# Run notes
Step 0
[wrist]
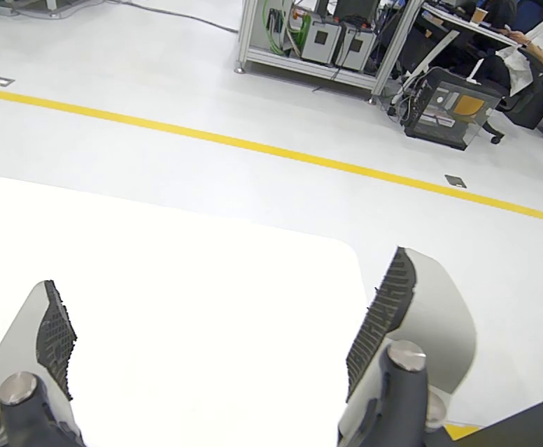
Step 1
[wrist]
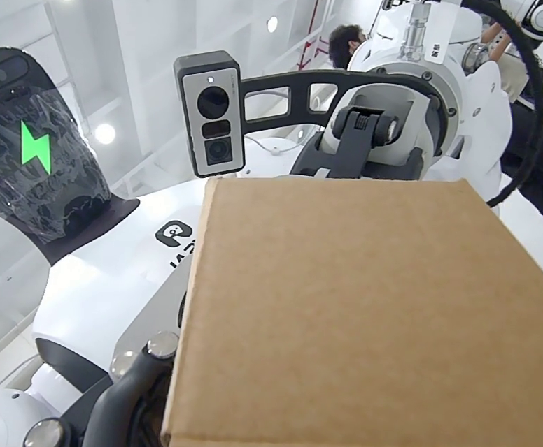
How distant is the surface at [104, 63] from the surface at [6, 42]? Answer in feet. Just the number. 3.6
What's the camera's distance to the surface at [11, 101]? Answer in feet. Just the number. 1.2
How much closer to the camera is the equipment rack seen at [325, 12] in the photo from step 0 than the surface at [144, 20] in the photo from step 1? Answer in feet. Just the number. 4.4
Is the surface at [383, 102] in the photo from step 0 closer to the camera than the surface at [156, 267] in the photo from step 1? no
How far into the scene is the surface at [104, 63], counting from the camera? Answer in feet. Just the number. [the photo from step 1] 13.9
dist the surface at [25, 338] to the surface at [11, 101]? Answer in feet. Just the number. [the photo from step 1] 17.8
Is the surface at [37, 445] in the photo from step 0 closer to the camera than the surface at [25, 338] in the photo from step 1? yes
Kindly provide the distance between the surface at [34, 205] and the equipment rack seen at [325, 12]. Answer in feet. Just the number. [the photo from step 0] 10.4
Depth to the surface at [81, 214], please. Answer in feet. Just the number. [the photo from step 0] 1.4
